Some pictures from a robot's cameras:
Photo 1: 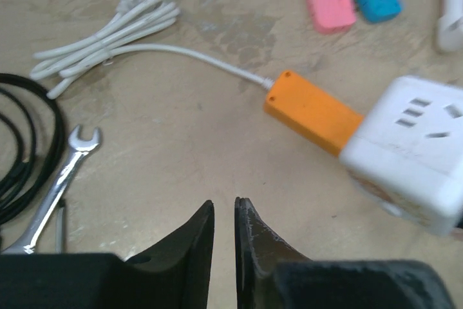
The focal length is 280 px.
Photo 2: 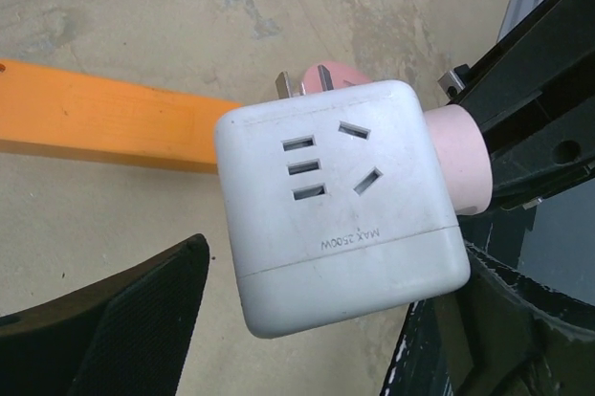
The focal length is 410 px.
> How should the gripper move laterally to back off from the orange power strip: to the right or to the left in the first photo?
Left.
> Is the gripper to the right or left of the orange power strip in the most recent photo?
Right.
